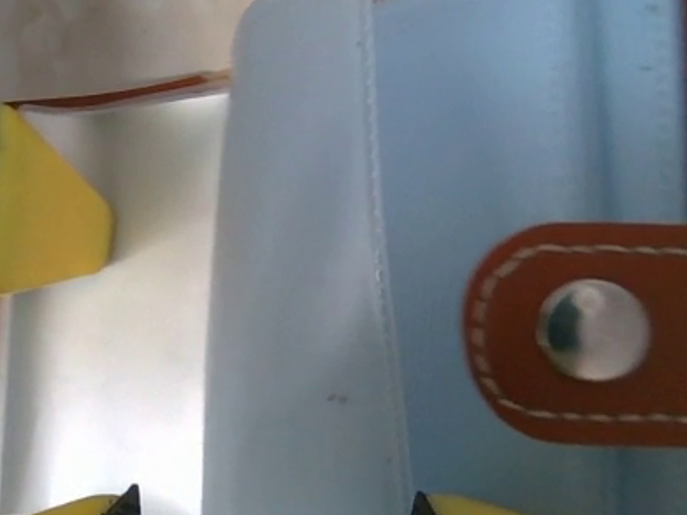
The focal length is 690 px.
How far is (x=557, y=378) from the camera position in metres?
0.09

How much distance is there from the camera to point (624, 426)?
0.282 ft

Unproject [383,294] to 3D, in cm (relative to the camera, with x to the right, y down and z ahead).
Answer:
(0.6, 0.5, 10.4)

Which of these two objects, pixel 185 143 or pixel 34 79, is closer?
pixel 185 143

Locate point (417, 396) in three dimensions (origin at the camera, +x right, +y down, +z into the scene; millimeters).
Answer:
(11, 20, 102)

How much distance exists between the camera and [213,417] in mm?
115

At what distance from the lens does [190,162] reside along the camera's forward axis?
0.15 metres

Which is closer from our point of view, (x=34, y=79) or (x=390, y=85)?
(x=390, y=85)

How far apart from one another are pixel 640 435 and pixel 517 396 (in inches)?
0.57

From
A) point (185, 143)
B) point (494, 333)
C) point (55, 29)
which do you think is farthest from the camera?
point (55, 29)

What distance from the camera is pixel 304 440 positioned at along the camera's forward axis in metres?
0.11

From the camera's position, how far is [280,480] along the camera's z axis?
0.351 feet

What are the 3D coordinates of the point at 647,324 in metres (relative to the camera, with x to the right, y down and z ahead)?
(0.036, 0.008, 0.086)

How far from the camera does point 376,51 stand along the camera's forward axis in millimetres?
112

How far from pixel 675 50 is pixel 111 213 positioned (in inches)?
4.39

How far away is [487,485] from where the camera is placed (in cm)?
9.7

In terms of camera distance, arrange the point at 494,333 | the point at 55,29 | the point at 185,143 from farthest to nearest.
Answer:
the point at 55,29
the point at 185,143
the point at 494,333

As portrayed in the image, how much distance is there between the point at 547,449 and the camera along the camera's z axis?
3.74 inches

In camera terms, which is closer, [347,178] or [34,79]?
[347,178]

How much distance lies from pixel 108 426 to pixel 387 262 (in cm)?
8.6

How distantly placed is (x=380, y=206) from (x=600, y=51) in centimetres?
3.7

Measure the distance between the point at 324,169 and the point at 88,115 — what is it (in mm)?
85
